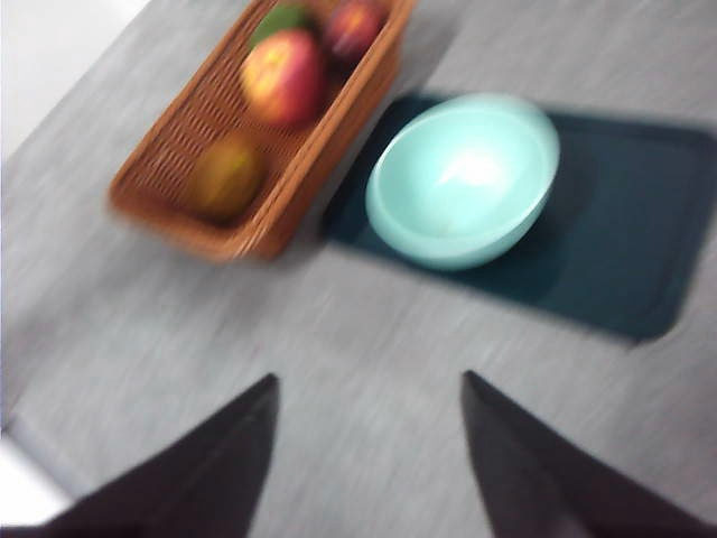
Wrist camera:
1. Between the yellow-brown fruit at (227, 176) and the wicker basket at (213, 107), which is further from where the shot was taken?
The wicker basket
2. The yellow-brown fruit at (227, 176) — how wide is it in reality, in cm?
Around 5.8cm
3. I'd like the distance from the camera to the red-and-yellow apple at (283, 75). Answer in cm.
Around 43.7cm
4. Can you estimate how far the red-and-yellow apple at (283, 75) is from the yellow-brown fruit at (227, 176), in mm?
Around 100mm
